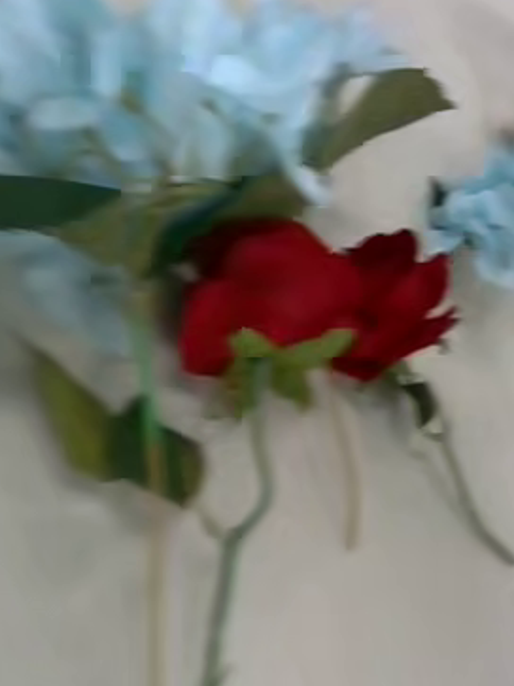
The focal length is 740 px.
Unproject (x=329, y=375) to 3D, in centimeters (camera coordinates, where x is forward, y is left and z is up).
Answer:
(45.1, -4.3, -2.0)

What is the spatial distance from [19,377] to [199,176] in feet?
0.34

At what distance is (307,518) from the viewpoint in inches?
15.88

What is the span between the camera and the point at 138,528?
315 millimetres

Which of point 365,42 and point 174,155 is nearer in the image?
point 174,155

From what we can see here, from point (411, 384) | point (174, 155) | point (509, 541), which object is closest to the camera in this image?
point (174, 155)

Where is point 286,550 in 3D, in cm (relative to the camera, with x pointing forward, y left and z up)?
(38.4, -1.5, -11.0)

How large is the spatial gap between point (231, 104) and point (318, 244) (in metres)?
0.10

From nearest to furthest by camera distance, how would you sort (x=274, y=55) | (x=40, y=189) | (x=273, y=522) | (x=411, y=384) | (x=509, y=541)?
1. (x=40, y=189)
2. (x=274, y=55)
3. (x=273, y=522)
4. (x=411, y=384)
5. (x=509, y=541)

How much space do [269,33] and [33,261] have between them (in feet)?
0.45

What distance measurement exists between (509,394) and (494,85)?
12.84 inches

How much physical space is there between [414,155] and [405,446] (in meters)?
0.24

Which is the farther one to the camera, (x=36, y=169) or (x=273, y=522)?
(x=273, y=522)

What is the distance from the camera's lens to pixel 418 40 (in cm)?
66.4

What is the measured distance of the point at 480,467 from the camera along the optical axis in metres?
0.58

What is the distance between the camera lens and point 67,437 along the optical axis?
11.14 inches

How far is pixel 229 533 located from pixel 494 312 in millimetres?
391

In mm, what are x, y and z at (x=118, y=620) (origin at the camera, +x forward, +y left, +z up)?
(296, 58, -116)

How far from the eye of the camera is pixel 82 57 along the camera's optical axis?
9.46 inches

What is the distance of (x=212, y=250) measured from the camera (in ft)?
1.08

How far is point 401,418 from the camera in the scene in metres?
0.50

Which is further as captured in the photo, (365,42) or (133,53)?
(365,42)

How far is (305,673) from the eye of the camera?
0.37 meters
